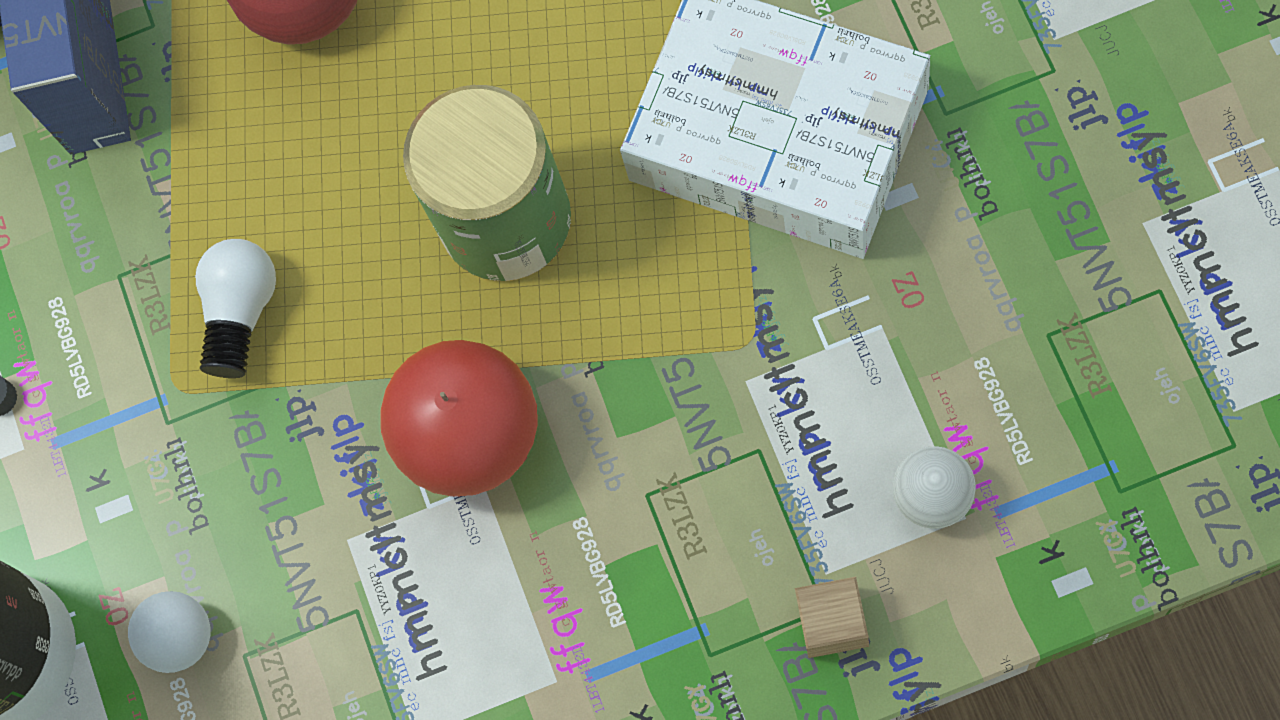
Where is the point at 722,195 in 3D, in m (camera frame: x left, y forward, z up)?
(-0.045, 1.248, 0.089)

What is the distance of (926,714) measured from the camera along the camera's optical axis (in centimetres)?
183.5

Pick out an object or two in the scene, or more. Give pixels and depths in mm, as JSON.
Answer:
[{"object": "ball", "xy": [934, 487], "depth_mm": 1179}, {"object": "can", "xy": [488, 182], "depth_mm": 1177}]

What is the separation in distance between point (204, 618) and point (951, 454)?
400 mm

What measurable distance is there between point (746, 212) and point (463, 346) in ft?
0.579

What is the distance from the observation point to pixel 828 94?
4.061 feet

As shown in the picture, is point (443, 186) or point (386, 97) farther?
point (386, 97)

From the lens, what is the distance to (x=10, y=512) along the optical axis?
127.0cm

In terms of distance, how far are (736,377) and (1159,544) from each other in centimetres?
24.0

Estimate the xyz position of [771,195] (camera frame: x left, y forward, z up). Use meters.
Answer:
(-0.070, 1.225, 0.087)

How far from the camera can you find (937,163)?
127.3 cm

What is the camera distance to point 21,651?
117.0 cm

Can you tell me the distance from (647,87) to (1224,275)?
326mm

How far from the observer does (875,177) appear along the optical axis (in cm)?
122.2

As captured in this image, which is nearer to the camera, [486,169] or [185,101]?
[486,169]

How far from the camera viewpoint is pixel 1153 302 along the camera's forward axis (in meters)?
1.238

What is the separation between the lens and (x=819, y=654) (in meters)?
1.197
